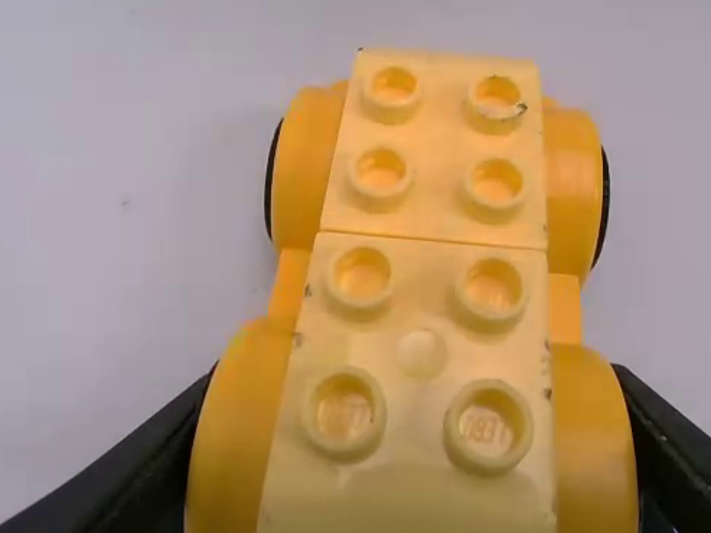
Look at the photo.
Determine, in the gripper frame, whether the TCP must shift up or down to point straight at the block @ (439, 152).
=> up
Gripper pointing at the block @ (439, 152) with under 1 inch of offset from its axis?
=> no
